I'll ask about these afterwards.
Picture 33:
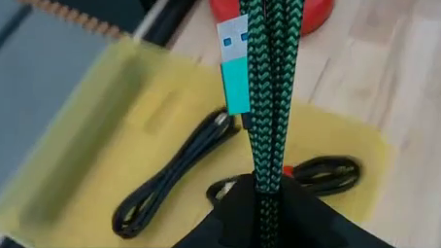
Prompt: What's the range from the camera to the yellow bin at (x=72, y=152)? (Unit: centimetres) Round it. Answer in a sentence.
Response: From the lens, the yellow bin at (x=72, y=152) is about 30 cm away.

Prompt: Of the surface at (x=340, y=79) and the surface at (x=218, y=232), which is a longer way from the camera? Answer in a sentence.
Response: Between the surface at (x=340, y=79) and the surface at (x=218, y=232), the one lying at greater depth is the surface at (x=340, y=79).

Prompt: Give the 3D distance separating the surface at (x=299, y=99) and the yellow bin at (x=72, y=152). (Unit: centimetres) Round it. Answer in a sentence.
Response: Measured point to point, the surface at (x=299, y=99) and the yellow bin at (x=72, y=152) are 22 cm apart.

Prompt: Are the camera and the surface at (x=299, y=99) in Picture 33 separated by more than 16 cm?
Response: Yep.

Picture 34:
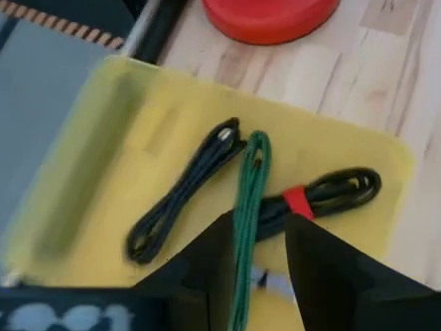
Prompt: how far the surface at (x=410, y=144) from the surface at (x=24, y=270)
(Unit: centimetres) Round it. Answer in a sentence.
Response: As the crow flies, the surface at (x=410, y=144) to the surface at (x=24, y=270) is 32 cm.

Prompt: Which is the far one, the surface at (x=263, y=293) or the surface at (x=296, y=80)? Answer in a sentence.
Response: Comparing the surface at (x=263, y=293) with the surface at (x=296, y=80), the object at greater depth is the surface at (x=296, y=80).

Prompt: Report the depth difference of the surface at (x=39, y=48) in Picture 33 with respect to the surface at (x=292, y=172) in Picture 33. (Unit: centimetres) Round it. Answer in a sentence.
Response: The distance from the camera to the surface at (x=39, y=48) in Picture 33 exceeds that to the surface at (x=292, y=172) in Picture 33 by 130 cm.

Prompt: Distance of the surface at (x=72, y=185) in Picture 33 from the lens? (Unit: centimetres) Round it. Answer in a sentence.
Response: The camera sees the surface at (x=72, y=185) in Picture 33 at a depth of 30 cm.

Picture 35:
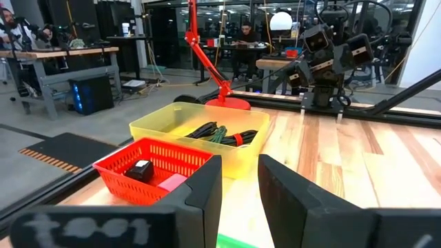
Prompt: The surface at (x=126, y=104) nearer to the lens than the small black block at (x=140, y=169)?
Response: Nope.

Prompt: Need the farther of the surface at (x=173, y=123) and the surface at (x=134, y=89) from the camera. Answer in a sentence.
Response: Of the surface at (x=173, y=123) and the surface at (x=134, y=89), the camera is farther from the surface at (x=134, y=89).

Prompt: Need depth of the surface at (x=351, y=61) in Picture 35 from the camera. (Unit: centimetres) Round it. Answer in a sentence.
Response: Looking through the camera, the surface at (x=351, y=61) in Picture 35 is about 49 cm away.

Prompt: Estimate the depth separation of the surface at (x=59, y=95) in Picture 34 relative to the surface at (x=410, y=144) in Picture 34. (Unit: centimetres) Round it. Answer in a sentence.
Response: With the surface at (x=410, y=144) in Picture 34 set to zero depth, the surface at (x=59, y=95) in Picture 34 sits at 115 cm.

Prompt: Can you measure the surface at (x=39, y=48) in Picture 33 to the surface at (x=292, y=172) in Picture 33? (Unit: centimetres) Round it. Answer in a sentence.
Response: Measured point to point, the surface at (x=39, y=48) in Picture 33 and the surface at (x=292, y=172) in Picture 33 are 165 cm apart.

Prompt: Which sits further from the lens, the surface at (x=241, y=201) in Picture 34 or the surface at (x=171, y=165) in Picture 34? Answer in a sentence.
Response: Measured from the camera, the farther of the surface at (x=171, y=165) in Picture 34 and the surface at (x=241, y=201) in Picture 34 is the surface at (x=171, y=165) in Picture 34.

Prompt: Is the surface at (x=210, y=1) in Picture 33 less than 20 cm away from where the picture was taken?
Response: Nope.

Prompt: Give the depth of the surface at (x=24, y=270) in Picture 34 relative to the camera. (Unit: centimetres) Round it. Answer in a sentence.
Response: Looking through the camera, the surface at (x=24, y=270) in Picture 34 is about 24 cm away.

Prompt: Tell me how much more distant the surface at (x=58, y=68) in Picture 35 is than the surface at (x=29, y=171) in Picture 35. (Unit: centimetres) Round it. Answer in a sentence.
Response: With the surface at (x=29, y=171) in Picture 35 set to zero depth, the surface at (x=58, y=68) in Picture 35 sits at 111 cm.

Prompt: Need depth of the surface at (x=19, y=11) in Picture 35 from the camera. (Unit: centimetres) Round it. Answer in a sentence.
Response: The distance from the camera to the surface at (x=19, y=11) in Picture 35 is 338 cm.

